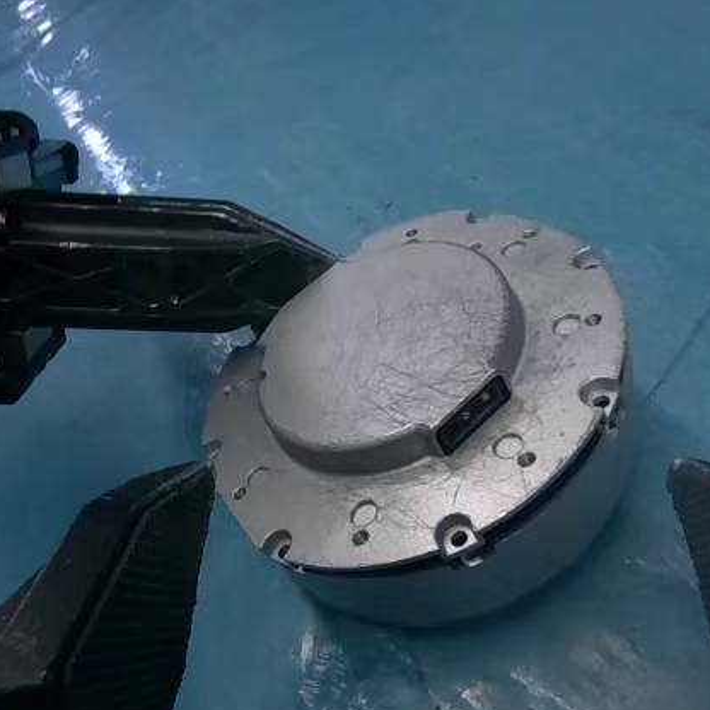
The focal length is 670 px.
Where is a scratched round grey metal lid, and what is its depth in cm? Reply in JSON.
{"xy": [436, 379], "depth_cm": 11.9}
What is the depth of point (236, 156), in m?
0.297
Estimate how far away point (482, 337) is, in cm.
12.1
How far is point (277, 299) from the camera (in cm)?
15.3
